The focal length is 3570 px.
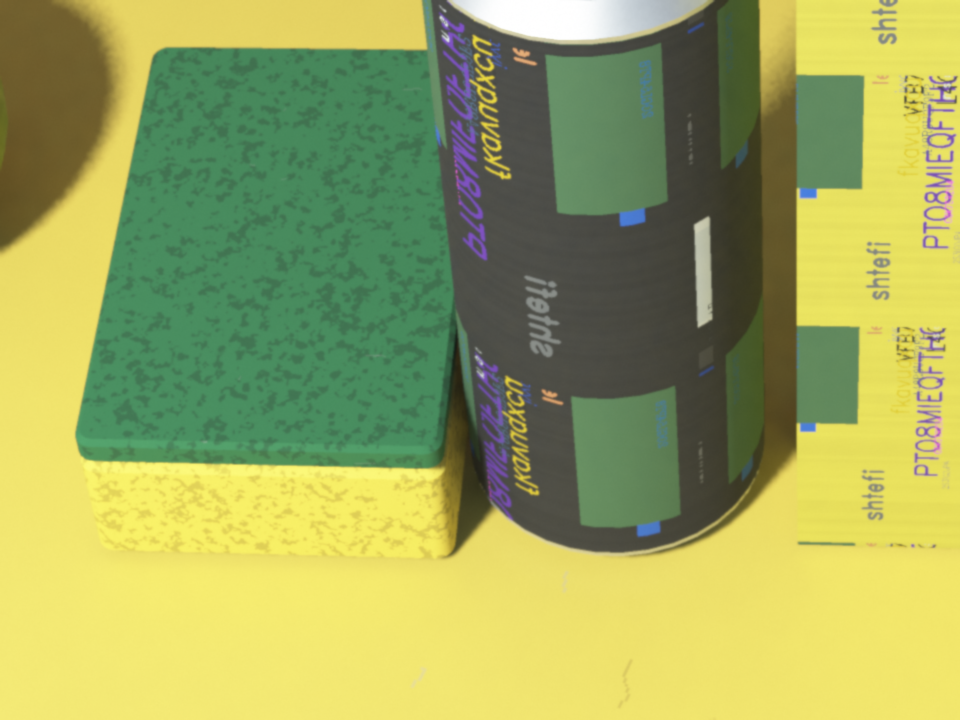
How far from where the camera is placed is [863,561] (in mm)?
628

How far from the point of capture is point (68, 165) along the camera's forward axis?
0.706 m

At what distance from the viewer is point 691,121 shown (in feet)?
1.812

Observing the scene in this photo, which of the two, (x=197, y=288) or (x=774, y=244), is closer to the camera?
(x=197, y=288)

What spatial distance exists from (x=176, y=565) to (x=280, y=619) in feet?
0.076

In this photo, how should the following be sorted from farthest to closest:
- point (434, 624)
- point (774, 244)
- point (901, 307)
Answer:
point (774, 244) → point (434, 624) → point (901, 307)

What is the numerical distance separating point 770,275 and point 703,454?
0.231 ft

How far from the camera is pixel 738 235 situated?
58.2 centimetres

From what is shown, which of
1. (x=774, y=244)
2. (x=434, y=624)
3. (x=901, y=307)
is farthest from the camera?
(x=774, y=244)

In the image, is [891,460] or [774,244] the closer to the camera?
[891,460]

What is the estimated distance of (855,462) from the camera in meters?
0.612

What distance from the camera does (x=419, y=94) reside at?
0.667 m

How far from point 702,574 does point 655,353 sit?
5.7 cm

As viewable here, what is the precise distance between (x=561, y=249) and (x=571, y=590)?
8.3 cm

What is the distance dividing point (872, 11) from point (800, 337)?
0.075m

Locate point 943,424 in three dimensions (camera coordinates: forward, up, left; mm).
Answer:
(603, -11, -78)

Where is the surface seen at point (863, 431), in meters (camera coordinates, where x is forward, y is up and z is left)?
(0.606, -0.012, -0.065)

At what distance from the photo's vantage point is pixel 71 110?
0.716 m

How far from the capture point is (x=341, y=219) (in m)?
0.647

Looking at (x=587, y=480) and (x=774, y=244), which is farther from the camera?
(x=774, y=244)

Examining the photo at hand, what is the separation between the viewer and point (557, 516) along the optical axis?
623mm

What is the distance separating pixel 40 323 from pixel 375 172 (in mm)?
74

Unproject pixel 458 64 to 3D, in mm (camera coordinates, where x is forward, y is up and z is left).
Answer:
(550, 46, 3)
